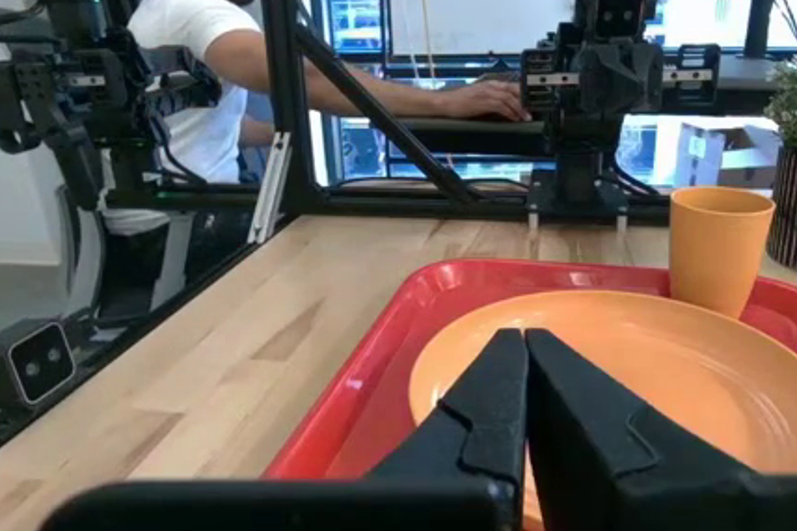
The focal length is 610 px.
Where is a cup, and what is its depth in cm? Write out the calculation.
Pixel: (723, 217)
Opposite edges: (670, 238), (761, 259)
Apparent size = sqrt((761 - 670)^2 + (259 - 238)^2) = 93 px
Physical size: about 7.1 cm
Distance from the camera = focal length * physical size / apparent size = 610 * 7.1 / 93 = 46.6 cm
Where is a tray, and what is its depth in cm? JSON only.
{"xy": [457, 285], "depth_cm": 56.0}
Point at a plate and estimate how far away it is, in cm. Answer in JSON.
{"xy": [723, 379], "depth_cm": 40.5}
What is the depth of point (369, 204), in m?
0.785
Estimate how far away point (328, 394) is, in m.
0.376
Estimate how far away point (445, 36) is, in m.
3.200
